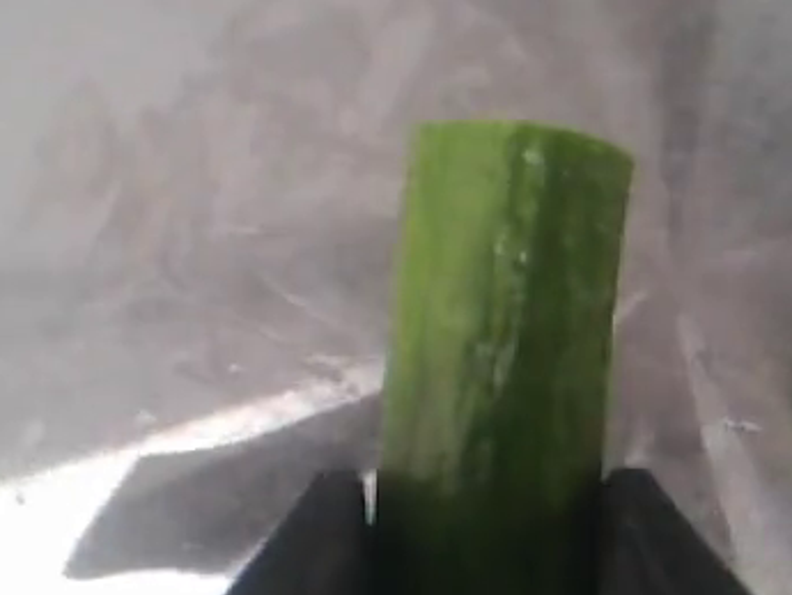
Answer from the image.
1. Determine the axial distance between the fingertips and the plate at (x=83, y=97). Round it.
5 cm
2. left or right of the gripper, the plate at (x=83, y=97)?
Left
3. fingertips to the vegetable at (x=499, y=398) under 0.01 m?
Nope
